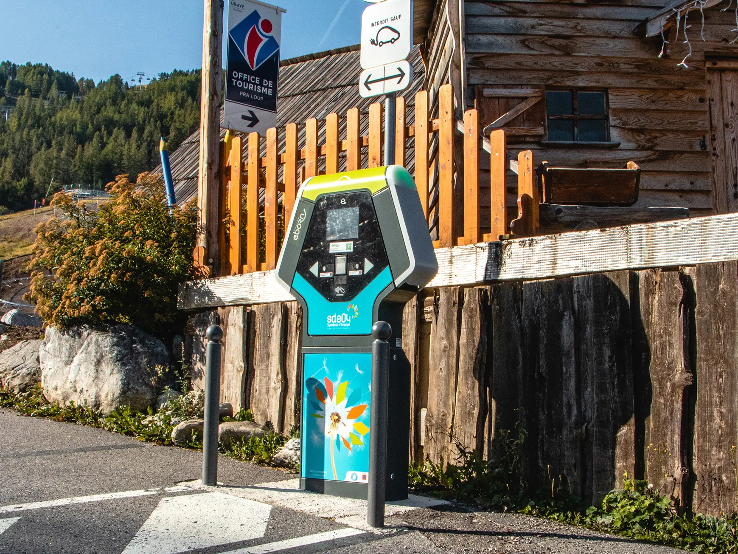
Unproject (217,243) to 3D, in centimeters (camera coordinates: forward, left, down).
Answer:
(703, 147, -32)

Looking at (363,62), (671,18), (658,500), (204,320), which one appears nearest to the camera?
(658,500)

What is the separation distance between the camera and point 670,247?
377 centimetres

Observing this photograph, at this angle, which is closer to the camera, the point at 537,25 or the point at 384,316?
the point at 384,316

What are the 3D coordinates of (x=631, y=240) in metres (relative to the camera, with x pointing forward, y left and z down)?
(3.94, -1.43, -0.20)

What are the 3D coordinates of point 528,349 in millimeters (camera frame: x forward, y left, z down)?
(4198, -925, 420)

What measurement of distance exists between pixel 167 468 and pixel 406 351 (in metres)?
1.75

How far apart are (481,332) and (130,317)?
3.92 m

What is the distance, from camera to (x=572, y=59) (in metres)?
8.65

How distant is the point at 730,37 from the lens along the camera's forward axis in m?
8.68

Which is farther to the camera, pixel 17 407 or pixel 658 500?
pixel 17 407

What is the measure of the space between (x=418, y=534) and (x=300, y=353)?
2.48m

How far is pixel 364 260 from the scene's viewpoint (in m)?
4.04

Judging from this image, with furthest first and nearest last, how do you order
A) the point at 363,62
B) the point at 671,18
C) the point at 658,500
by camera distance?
1. the point at 671,18
2. the point at 363,62
3. the point at 658,500

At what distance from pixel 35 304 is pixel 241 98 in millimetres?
3015

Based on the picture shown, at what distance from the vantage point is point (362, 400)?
13.1ft

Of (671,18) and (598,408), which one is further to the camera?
(671,18)

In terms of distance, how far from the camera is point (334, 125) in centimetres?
583

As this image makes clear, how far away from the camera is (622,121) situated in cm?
863

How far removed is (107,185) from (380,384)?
5456 millimetres

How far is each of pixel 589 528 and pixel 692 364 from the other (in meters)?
0.96

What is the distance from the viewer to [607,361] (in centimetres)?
387

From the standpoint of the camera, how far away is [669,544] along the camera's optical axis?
335 cm
